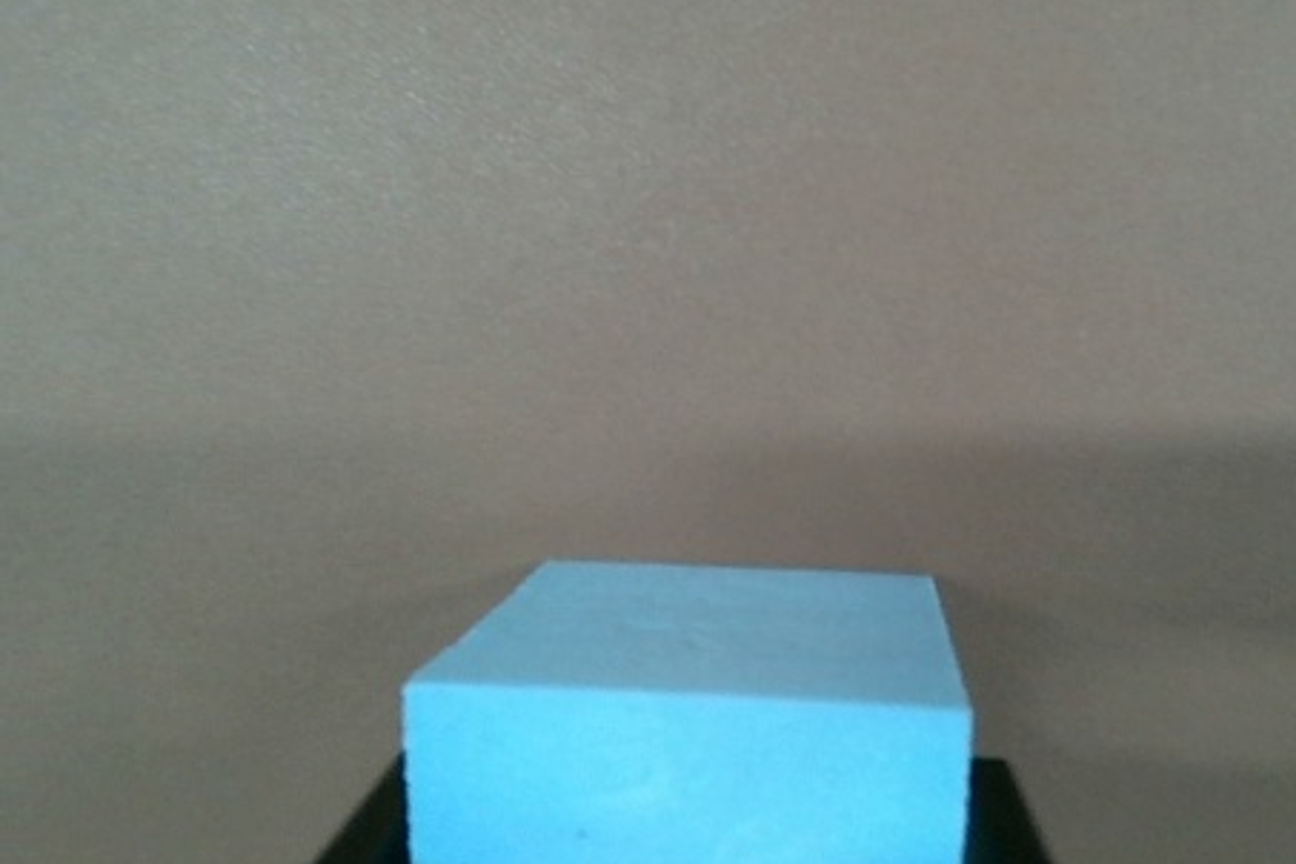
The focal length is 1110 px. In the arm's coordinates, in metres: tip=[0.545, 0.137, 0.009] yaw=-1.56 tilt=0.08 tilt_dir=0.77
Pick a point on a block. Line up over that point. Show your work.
Block: pixel (693, 773)
Spot straight below the gripper: (712, 802)
Error right in the image ≈ 0.003 m
Error up in the image ≈ 0.024 m
Image right, in the arm's axes = (cos(yaw), sin(yaw)) = (cos(-1.56), sin(-1.56)) = (0.011, -1.000)
Image up, in the arm's axes = (-sin(yaw), cos(yaw)) = (1.000, 0.011)
Move = error right · image right + error up · image up = 0.003 · (0.011, -1.000) + 0.024 · (1.000, 0.011) = (0.024, -0.003) m
Goal = tip + move = (0.545, 0.137) + (0.024, -0.003) = (0.569, 0.134) m
Distance to move = √(0.024² + (-0.003)²) = 0.024 m
Lined up before moving (within 0.02 m)? 0.024 ≥ 0.02, so no
